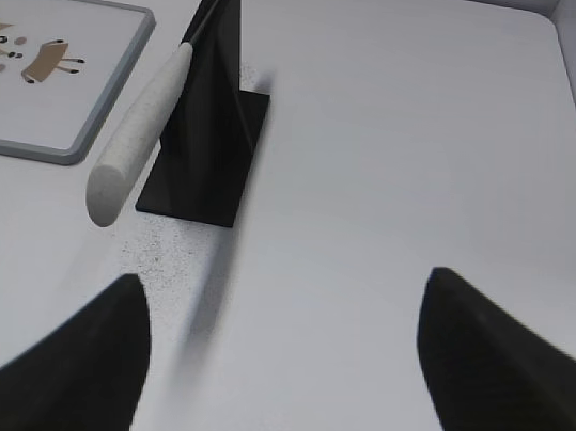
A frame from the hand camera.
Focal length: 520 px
(1) From the camera, how far is the spot at (216, 403)? Use a full sentence.
Solution: The range from the camera to the spot at (216, 403) is 334 millimeters.
(2) What's the camera depth reading for the spot at (173, 351)? Use a full sentence.
Solution: Relative to the camera, the spot at (173, 351) sits at a depth of 352 millimeters.
(3) If I'm looking through this camera, how far away is the spot at (73, 130)? Use a full sentence.
Solution: As far as I can tell, the spot at (73, 130) is 450 millimeters from the camera.
(4) which one is more distant the spot at (461, 406) or the spot at (219, 154)
Use a full sentence.
Solution: Ranking the spot at (461, 406) and the spot at (219, 154) by depth, the farther comes out as the spot at (219, 154).
(5) Say the depth of the spot at (519, 88). Use a full sentence.
Solution: In camera coordinates, the spot at (519, 88) has a depth of 540 millimeters.
(6) From the camera, how far is the spot at (104, 325)? Use a full sentence.
Solution: The scene depth at the spot at (104, 325) is 94 millimeters.
